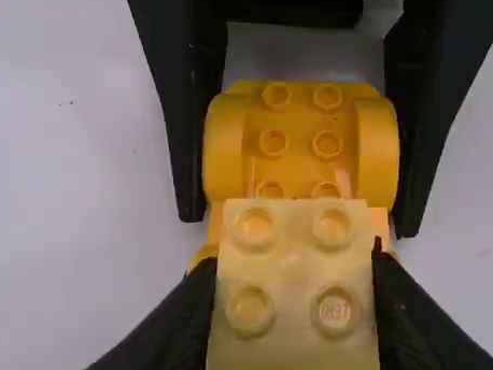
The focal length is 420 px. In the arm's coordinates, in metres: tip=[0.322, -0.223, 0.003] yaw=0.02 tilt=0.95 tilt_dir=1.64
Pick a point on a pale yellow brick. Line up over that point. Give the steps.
Pale yellow brick: at (291, 288)
Going straight down, the gripper lands at: (296, 278)
Offset right in the image ≈ 0.000 m
Offset up in the image ≈ -0.003 m
Image right, in the arm's axes = (cos(yaw), sin(yaw)) = (cos(0.02), sin(0.02)) = (1.000, 0.020)
Image up, in the arm's axes = (-sin(yaw), cos(yaw)) = (-0.020, 1.000)
Move = offset right · image right + offset up · image up = 0.000 · (1.000, 0.020) + (-0.003) · (-0.020, 1.000) = (0.000, -0.003) m
Target = tip + move = (0.322, -0.223) + (0.000, -0.003) = (0.322, -0.226) m
Length of the move = √(0.000² + (-0.003)²) = 0.003 m
Lined up already (within 0.02 m)? 0.003 < 0.02, so yes
